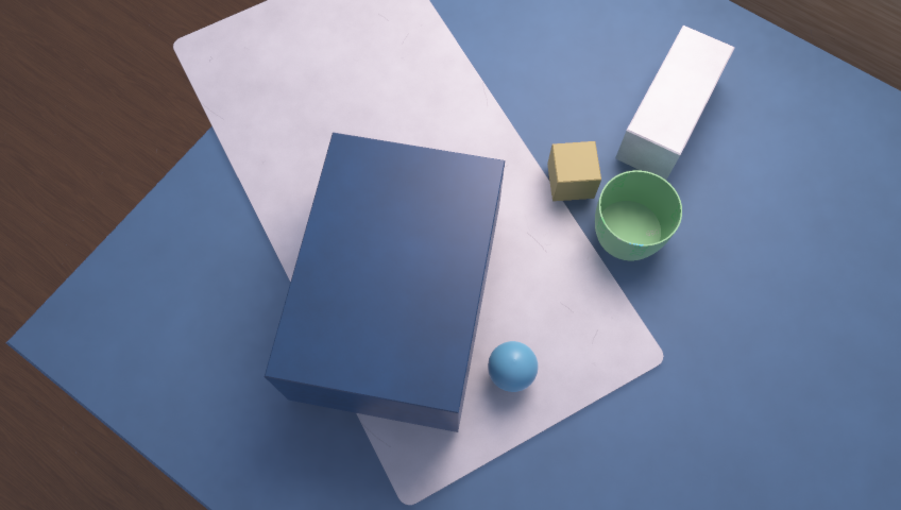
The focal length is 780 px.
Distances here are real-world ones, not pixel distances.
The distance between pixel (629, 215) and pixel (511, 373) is 19 centimeters.
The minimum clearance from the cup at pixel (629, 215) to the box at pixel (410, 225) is 8 centimeters.
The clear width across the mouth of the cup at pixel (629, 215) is 7 centimeters.
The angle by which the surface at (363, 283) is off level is 0 degrees.
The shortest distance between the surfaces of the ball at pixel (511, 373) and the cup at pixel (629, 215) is 11 centimeters.
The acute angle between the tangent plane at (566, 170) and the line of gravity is 90 degrees.
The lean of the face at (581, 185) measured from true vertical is 2 degrees.
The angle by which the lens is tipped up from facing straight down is 21 degrees.
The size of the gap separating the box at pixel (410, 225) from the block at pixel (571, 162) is 5 centimeters.
